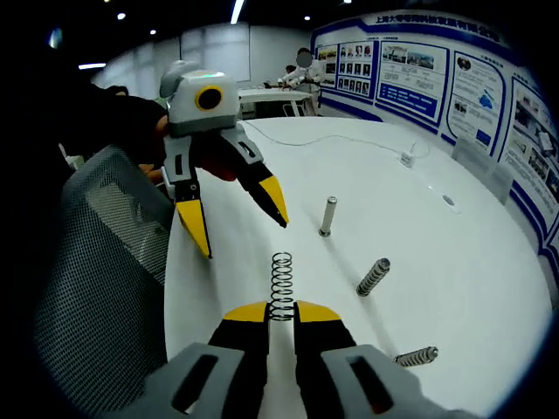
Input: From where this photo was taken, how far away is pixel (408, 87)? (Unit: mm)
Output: 1541 mm
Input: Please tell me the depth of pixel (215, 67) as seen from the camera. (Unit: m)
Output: 3.021 m
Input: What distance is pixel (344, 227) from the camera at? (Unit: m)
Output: 0.256 m
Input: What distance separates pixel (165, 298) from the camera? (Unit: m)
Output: 0.165 m
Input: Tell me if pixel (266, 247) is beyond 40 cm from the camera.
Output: nope
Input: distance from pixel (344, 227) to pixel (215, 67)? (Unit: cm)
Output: 473.2 cm
